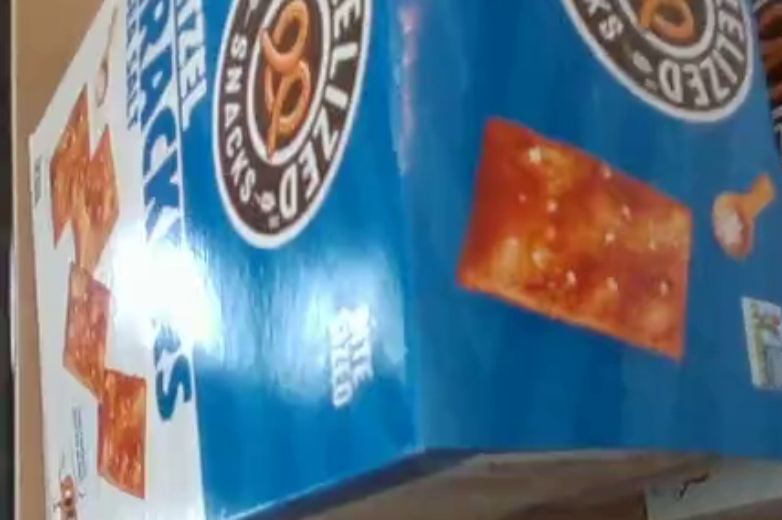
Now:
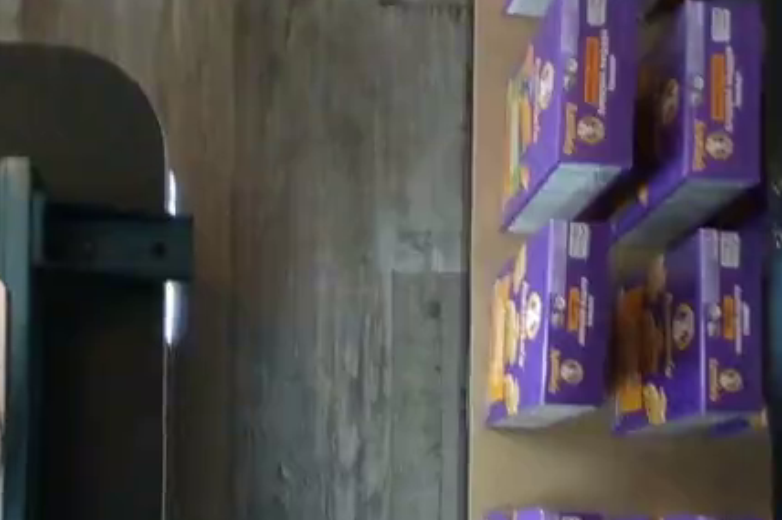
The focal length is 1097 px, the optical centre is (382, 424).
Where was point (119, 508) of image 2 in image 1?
out of view
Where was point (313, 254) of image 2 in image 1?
out of view
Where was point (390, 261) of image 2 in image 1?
out of view
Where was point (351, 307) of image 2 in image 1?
out of view
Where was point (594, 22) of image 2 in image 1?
out of view
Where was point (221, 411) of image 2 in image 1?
out of view
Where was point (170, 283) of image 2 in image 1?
out of view
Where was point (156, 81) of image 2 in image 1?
out of view
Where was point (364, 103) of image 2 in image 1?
out of view
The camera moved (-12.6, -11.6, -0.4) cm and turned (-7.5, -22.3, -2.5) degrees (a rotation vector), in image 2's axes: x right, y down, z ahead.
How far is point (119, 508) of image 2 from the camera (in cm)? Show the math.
Same point in image 1: out of view, so can't triangulate
Depth by eye ≈ 69.7 cm
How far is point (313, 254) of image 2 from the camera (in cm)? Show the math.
Same point in image 1: out of view, so can't triangulate
Depth by eye ≈ 106.5 cm
